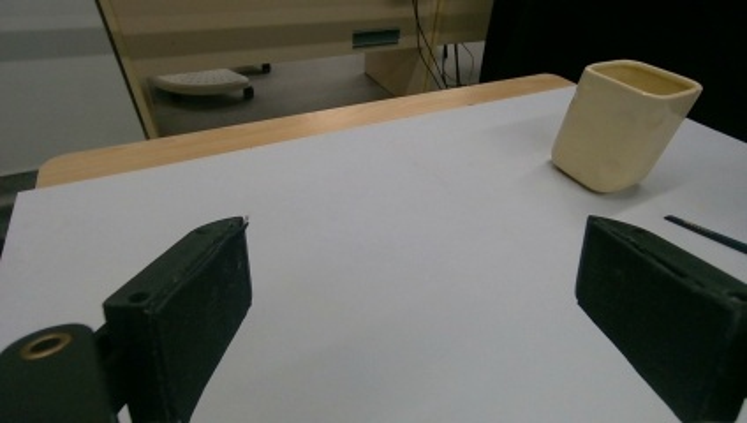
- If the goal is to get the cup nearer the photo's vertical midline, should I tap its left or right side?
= right
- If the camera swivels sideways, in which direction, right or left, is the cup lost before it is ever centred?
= left
